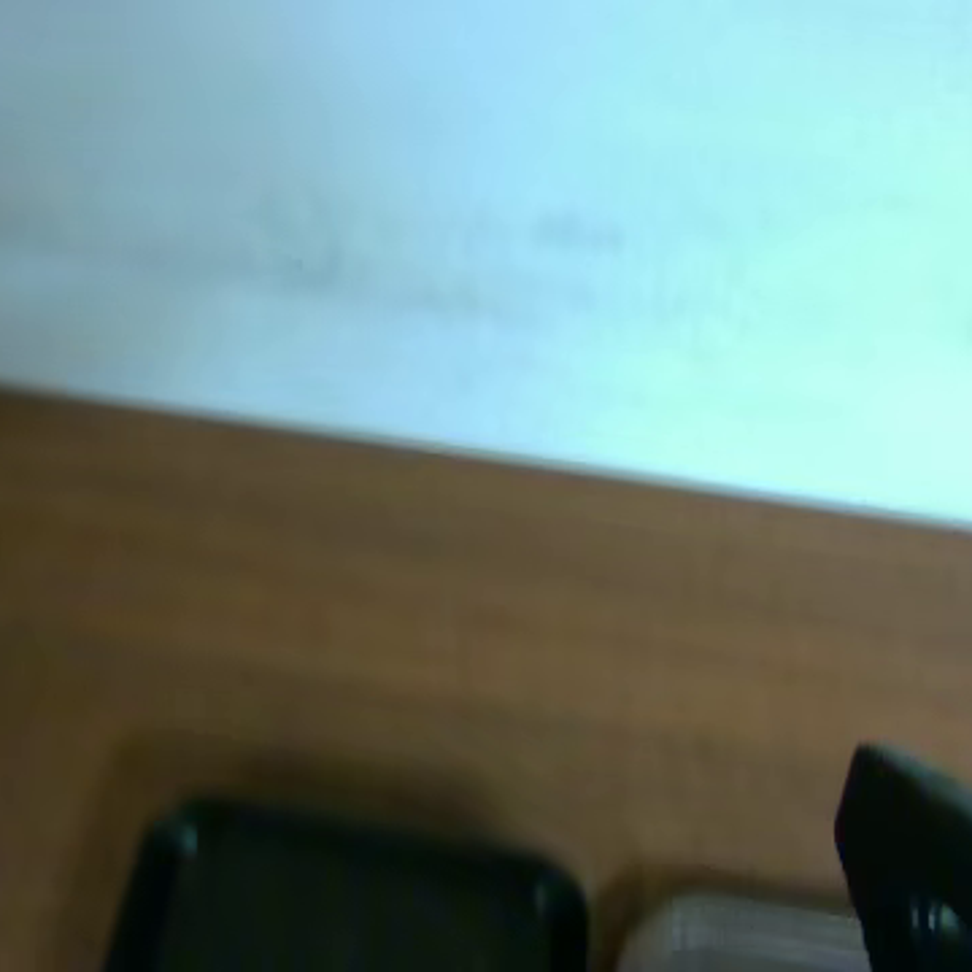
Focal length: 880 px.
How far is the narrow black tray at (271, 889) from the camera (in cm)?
37.1
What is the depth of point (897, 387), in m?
0.422
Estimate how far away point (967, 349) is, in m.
0.397
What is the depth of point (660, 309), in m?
0.404
